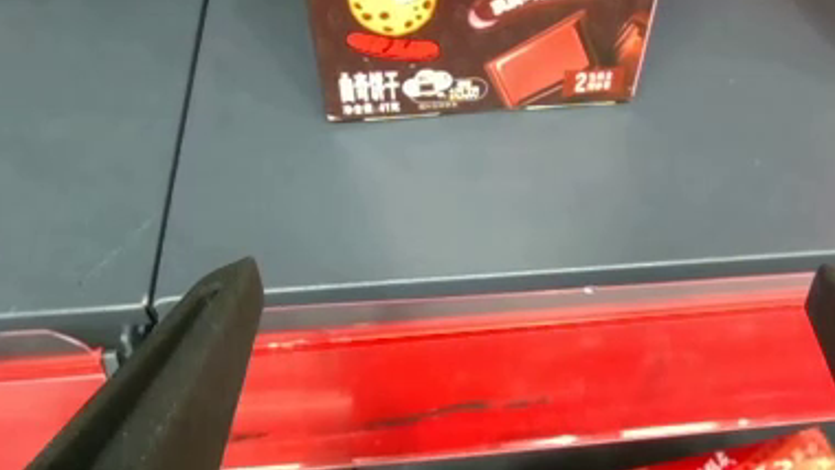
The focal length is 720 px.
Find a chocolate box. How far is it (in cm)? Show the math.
Position in the image: (480, 7)
Endpoints: (310, 16), (651, 16)
Size in the image = 651 - 310 = 341 px
Real size ≈ 8.8 cm
Distance from the camera = focal length · real size / size in the image = 720 · 8.8 / 341 = 18.6 cm
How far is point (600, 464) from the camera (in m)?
0.539
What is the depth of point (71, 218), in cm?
18.9
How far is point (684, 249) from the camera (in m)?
0.186
